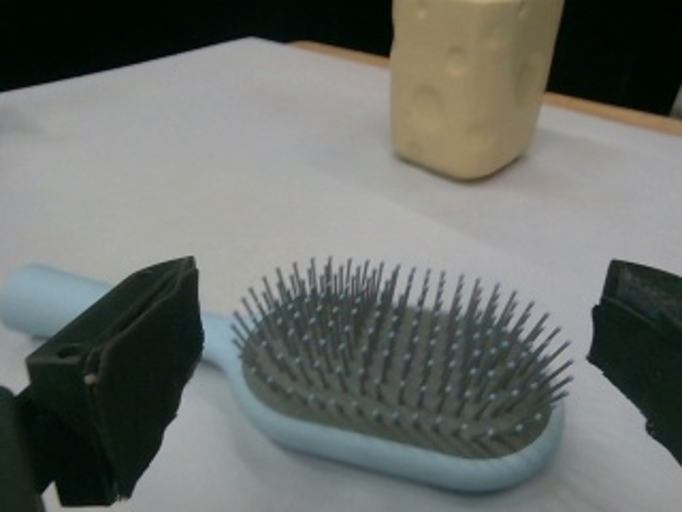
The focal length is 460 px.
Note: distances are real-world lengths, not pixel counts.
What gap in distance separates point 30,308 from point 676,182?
37.2cm

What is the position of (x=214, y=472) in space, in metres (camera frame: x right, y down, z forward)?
(-0.043, 0.073, 0.156)

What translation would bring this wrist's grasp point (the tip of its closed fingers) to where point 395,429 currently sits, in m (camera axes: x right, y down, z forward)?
(0.006, 0.044, 0.026)

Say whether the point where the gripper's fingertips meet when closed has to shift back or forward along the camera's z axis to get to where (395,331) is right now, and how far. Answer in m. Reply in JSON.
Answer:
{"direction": "forward", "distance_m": 0.044}

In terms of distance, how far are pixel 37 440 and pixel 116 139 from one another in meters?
0.376

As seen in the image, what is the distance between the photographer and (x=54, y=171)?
34.4 cm

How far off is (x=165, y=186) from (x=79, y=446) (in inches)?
11.01

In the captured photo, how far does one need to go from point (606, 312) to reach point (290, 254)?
0.600ft

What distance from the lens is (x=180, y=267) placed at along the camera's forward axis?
88 millimetres

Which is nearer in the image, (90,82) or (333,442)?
(333,442)

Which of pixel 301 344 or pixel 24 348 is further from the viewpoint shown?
pixel 24 348

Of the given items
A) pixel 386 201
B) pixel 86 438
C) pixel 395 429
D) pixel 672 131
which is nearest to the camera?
pixel 86 438

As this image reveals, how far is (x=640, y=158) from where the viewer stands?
0.325 m

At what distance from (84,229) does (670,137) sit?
1.392 feet

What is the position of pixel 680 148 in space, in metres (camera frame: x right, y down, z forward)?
(0.253, -0.080, 0.337)

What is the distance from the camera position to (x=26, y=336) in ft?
0.687

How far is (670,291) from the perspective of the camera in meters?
0.076

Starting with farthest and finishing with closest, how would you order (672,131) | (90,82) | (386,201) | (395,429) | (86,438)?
(90,82), (672,131), (386,201), (395,429), (86,438)

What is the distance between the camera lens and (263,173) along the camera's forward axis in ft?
1.082

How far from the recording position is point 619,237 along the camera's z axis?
0.251m

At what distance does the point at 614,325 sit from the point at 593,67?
1.943 meters

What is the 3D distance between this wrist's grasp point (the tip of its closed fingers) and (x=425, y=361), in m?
0.044

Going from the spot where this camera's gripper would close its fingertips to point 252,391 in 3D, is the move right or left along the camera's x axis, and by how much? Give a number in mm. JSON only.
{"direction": "left", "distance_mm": 40}

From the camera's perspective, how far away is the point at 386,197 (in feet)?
0.972

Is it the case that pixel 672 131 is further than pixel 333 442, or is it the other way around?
pixel 672 131

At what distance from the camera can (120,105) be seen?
17.95 inches

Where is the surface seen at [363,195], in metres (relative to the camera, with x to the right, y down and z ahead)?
(0.015, -0.039, 0.299)
